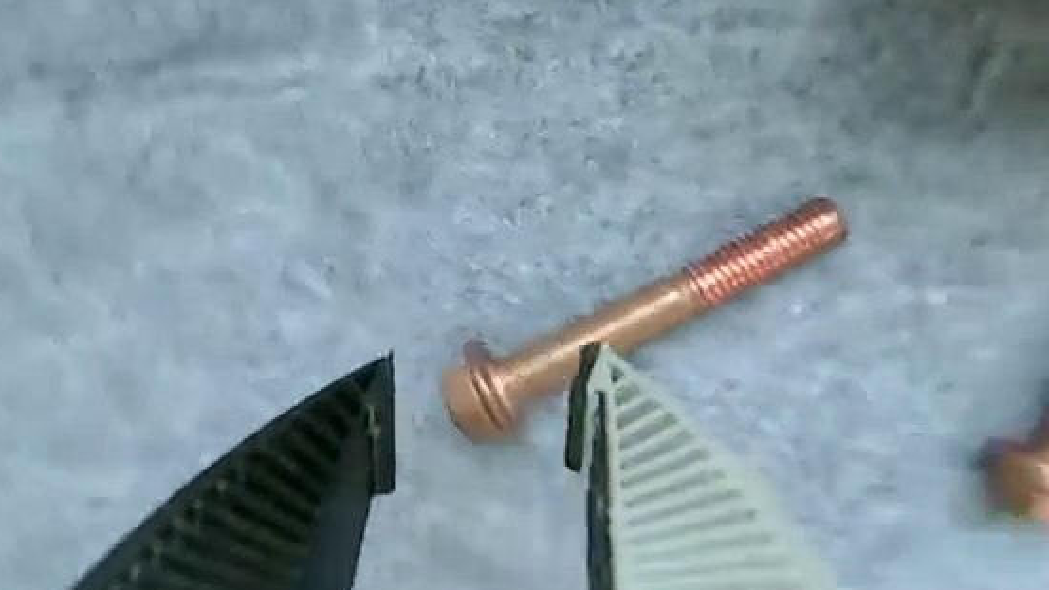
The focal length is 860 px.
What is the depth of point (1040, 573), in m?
0.161
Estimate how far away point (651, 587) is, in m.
0.081
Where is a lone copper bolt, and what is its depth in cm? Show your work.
Position in the image: (644, 312)
Edge pixels: (450, 412), (819, 197)
Size in the image = sqrt((819 - 450)^2 + (412 - 197)^2) = 427 px
True size: about 7.2 cm
Depth = focal length * true size / size in the image = 860 * 7.2 / 427 = 14.5 cm
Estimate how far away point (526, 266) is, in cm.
15.1
